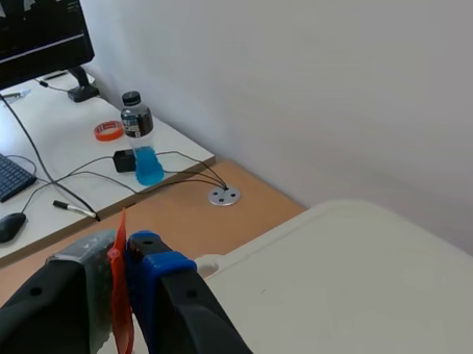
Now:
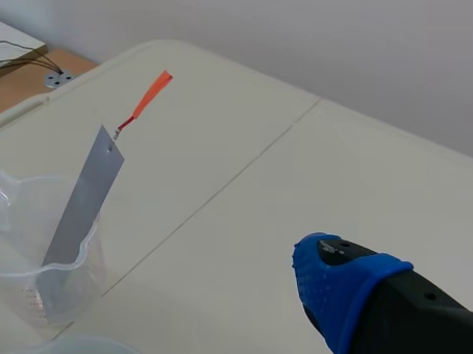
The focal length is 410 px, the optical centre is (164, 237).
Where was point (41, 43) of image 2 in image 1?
[209, 154]
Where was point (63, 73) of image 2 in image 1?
[228, 189]
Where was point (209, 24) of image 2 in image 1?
[404, 169]
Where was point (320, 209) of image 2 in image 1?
out of view
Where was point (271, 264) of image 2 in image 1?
out of view
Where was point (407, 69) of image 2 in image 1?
out of view
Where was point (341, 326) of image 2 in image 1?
on the gripper
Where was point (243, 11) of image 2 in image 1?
[453, 165]
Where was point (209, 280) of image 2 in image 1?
out of view
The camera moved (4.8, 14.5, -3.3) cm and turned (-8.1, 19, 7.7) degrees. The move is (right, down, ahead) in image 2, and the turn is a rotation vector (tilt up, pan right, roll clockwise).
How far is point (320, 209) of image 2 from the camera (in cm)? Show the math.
Match in image 1: out of view, so can't triangulate
Estimated depth ~ 39.7 cm
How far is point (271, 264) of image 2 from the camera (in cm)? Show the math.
Match in image 1: out of view, so can't triangulate
Estimated depth ~ 36.0 cm
